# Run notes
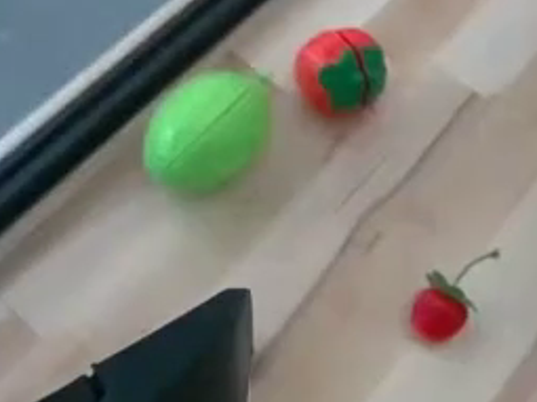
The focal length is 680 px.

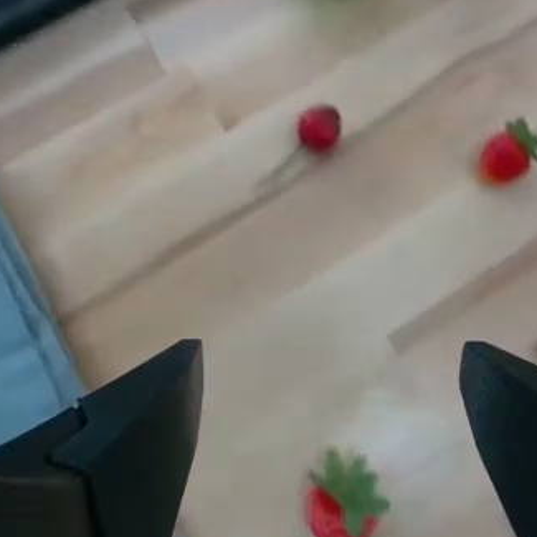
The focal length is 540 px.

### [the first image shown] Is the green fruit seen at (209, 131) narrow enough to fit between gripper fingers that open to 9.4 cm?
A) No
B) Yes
B

